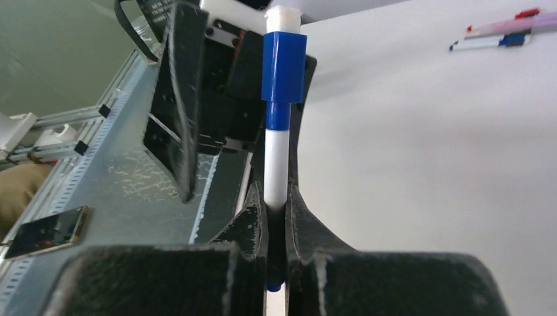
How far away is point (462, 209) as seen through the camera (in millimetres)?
345

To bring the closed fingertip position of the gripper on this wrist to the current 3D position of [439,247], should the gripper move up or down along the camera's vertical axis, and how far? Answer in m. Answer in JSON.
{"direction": "down", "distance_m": 0.087}

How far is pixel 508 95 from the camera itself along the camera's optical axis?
415mm

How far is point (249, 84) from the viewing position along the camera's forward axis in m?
0.216

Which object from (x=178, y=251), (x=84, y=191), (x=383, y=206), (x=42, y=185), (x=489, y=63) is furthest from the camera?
(x=42, y=185)

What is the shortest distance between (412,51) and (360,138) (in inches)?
8.86

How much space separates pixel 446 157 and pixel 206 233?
367mm

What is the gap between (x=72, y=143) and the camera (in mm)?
680

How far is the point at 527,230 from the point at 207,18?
38.5cm

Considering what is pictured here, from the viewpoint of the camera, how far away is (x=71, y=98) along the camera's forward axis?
164.8 cm

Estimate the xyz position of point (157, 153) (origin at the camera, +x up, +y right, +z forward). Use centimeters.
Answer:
(0.3, -8.1, 18.7)

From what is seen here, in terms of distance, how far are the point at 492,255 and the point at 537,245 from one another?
1.78 inches

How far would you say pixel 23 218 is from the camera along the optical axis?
1.966ft

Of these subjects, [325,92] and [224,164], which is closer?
[224,164]

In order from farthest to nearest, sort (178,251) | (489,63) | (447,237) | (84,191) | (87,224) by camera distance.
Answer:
1. (84,191)
2. (87,224)
3. (489,63)
4. (447,237)
5. (178,251)

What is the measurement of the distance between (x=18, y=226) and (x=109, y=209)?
236 mm

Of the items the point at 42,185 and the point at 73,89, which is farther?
the point at 73,89

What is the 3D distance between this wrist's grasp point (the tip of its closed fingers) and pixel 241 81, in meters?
0.101

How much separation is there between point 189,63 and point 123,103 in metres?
0.697

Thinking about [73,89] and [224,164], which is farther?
[73,89]

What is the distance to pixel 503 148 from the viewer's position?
14.65 inches

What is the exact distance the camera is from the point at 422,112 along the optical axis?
44.5cm

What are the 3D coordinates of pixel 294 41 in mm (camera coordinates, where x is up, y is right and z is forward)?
(40, 5, 98)

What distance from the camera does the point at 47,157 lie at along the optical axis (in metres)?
0.702

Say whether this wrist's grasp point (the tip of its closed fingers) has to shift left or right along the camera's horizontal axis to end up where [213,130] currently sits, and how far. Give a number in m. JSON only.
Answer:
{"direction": "left", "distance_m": 0.050}

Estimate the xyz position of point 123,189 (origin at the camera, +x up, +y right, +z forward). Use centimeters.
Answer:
(-6.2, -31.0, 55.3)

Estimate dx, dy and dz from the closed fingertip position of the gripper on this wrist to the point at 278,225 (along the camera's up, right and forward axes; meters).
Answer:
(-0.005, 0.001, -0.058)
